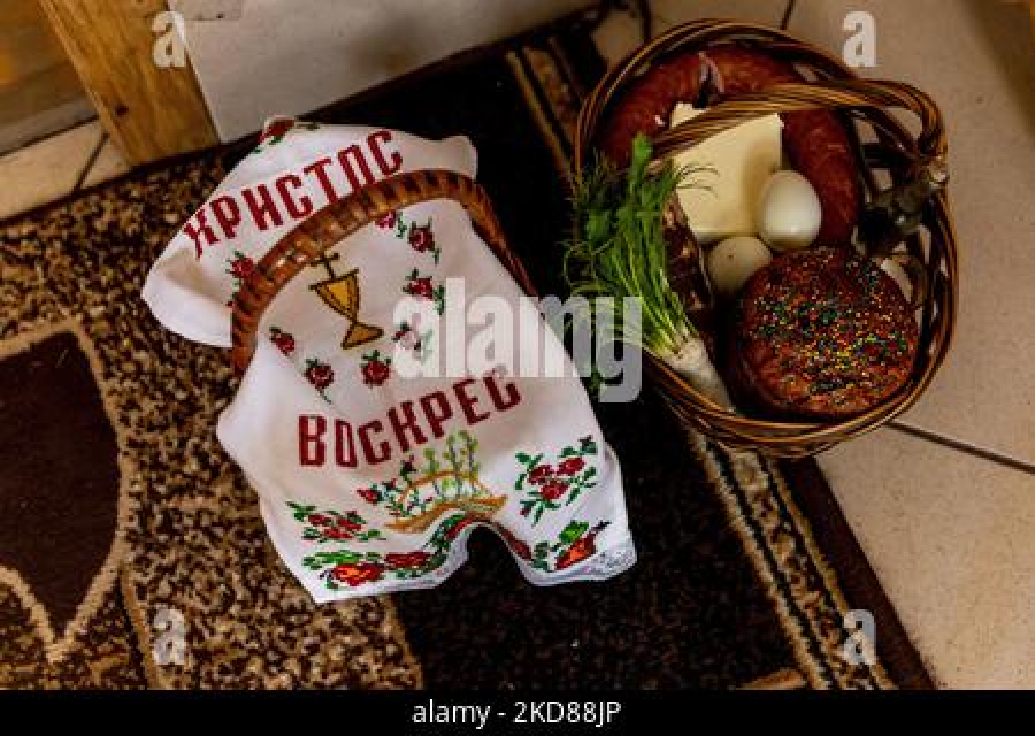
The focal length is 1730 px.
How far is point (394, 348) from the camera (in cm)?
116.7
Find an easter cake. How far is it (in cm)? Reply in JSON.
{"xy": [822, 336], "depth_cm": 114.5}
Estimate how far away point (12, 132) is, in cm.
141.9
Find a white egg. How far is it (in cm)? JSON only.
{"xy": [790, 212], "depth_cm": 119.7}
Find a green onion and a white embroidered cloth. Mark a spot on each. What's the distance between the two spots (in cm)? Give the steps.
Green onion: at (635, 261), depth: about 114.1 cm
White embroidered cloth: at (392, 380), depth: about 116.1 cm
Gap in the image plane: about 18.1 cm
Depth gap = 116.1 - 114.1 = 2.0 cm
Total distance = sqrt(gap in the image plane^2 + depth gap^2) = sqrt(18.1^2 + 2.0^2) = 18.2 cm
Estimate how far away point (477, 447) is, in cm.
112.1
